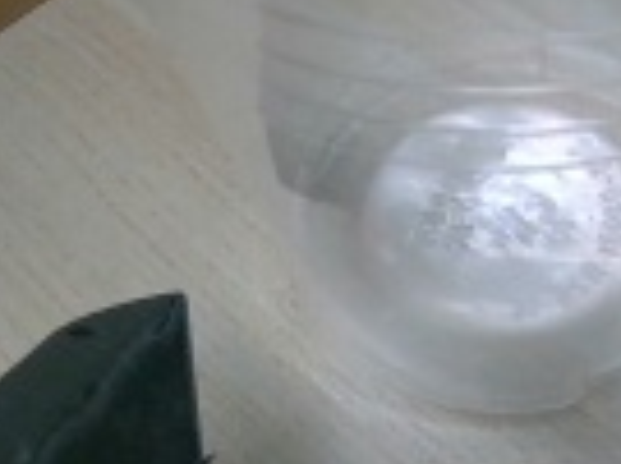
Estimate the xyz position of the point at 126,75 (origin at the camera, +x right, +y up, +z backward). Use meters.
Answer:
(-0.023, 0.020, -0.137)

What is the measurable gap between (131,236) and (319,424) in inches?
1.33

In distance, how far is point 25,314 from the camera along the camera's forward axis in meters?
0.12

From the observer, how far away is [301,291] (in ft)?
0.38

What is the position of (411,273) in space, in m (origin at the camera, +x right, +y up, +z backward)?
(0.012, -0.005, -0.111)

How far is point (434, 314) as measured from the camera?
4.30 inches

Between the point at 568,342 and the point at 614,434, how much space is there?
0.01m

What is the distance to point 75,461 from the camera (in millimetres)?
70

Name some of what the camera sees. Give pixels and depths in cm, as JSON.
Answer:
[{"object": "cup", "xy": [517, 195], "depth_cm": 11.3}]

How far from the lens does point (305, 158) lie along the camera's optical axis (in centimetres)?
12.3

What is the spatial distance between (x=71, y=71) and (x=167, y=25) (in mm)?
14

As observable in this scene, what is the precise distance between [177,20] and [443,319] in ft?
0.19

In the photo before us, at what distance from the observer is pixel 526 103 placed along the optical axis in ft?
0.36

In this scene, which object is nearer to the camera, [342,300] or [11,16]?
[342,300]

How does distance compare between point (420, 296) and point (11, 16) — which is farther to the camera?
point (11, 16)

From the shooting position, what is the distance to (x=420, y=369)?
0.11m

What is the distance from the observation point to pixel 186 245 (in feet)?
0.40
